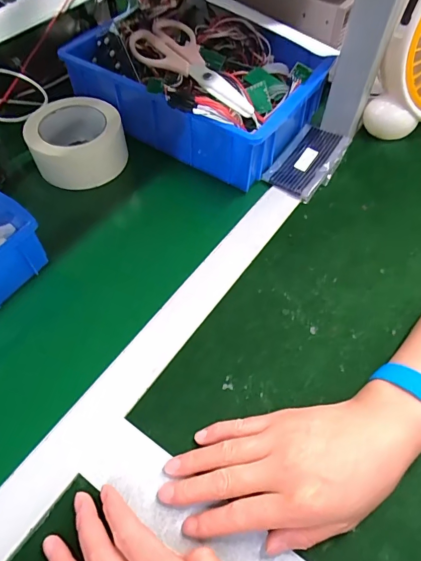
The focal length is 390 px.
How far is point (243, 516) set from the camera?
262 mm

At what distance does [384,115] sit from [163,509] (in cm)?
50.6

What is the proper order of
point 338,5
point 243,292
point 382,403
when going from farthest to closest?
point 338,5 > point 243,292 > point 382,403

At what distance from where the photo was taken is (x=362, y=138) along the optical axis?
0.51 metres

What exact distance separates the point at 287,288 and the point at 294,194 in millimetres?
127

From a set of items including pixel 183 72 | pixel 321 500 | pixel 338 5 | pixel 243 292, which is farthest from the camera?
pixel 338 5

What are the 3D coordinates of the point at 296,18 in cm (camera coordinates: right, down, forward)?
(12.3, -37.6, 55.8)

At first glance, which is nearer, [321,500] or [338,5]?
[321,500]

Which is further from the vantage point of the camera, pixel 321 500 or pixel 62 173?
pixel 62 173

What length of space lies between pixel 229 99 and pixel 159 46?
12.3 centimetres

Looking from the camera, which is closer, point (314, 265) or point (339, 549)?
point (339, 549)

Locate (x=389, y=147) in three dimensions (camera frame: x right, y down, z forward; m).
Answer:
(0.232, -0.173, 0.504)

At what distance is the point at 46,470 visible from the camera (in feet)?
1.00

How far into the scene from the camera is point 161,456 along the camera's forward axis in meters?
0.31

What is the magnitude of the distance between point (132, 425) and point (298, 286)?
0.20 m

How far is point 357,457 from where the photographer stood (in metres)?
0.27

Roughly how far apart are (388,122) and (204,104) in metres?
0.27

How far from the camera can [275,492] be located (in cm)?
26.5

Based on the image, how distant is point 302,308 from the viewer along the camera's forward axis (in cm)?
38.0

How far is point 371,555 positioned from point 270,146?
38.6 cm

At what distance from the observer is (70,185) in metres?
0.47

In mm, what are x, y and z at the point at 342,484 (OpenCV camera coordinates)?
(88, 136, 259)

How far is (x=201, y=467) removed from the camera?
0.953ft
